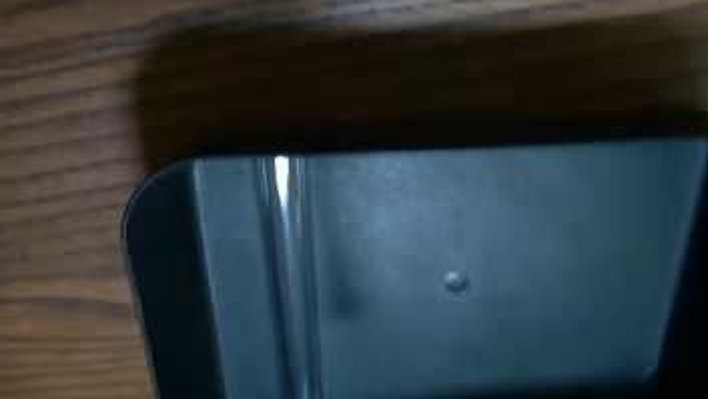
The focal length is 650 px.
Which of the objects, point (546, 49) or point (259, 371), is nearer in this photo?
point (546, 49)

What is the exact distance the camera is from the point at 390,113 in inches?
7.50

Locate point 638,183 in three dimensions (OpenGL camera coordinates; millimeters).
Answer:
(93, 5, -207)

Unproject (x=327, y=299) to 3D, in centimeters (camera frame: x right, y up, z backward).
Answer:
(-0.8, -3.3, -21.4)

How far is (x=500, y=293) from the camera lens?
0.721ft

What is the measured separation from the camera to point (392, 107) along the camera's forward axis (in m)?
0.190

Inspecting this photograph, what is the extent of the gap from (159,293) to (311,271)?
53 mm

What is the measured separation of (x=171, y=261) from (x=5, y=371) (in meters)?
0.085

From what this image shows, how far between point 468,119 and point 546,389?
11.3 centimetres

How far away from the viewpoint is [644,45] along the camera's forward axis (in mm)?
190

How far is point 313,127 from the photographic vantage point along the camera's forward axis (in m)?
0.190

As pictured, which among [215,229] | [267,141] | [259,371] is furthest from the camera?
[259,371]

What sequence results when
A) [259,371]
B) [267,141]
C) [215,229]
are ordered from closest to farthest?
[267,141], [215,229], [259,371]

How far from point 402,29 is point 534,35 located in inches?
1.52

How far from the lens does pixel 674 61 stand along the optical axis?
19.2 cm

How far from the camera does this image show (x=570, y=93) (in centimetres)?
19.3

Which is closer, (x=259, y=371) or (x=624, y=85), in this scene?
(x=624, y=85)

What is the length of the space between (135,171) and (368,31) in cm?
7.8

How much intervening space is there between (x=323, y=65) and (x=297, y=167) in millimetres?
31

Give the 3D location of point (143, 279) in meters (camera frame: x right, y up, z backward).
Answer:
(-0.051, -0.020, -0.161)

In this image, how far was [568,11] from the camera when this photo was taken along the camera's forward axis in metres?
0.183

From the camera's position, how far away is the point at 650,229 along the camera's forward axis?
0.215 metres
